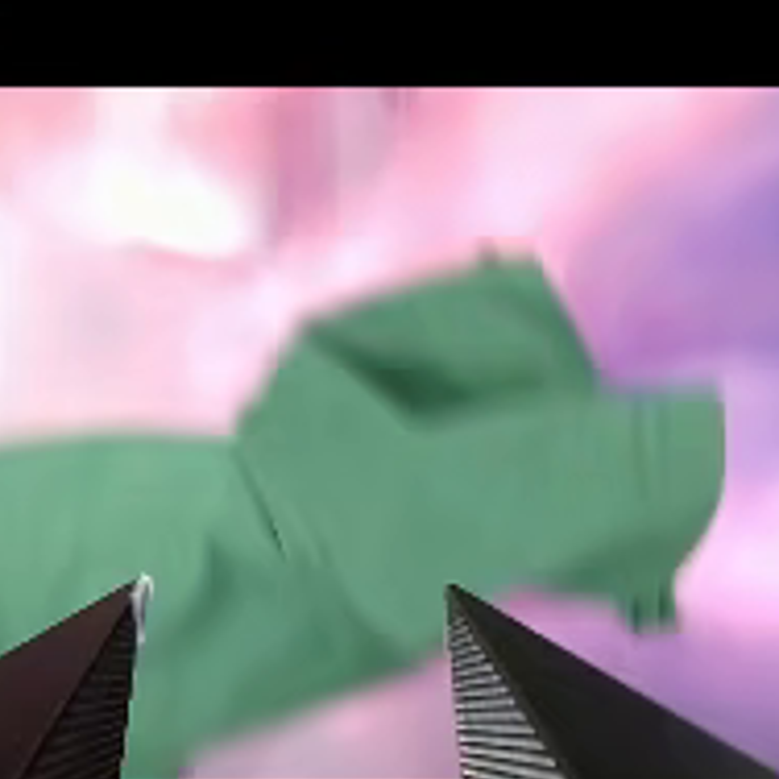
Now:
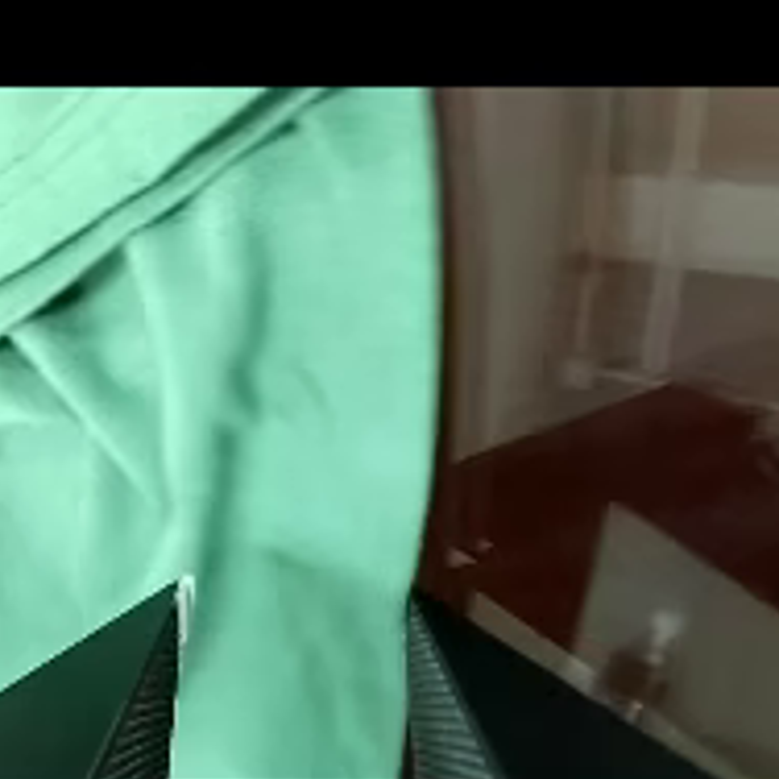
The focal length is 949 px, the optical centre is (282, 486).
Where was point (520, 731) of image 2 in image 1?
on the gripper
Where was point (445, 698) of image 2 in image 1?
on the gripper
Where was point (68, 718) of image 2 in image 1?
on the gripper
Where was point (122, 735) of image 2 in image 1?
on the gripper
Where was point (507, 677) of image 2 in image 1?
on the gripper
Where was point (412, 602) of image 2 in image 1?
on the gripper
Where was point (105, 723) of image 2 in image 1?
on the gripper
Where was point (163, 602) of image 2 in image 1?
on the gripper
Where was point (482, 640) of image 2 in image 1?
on the gripper
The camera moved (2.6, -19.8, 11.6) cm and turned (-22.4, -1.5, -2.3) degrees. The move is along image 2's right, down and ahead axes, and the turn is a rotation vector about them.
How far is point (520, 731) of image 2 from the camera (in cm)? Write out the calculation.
In image 1: it moves with the camera, so can't triangulate
Depth by eye ≈ 13.5 cm
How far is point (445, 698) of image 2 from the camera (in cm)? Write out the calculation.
In image 1: it moves with the camera, so can't triangulate
Depth by eye ≈ 16.1 cm
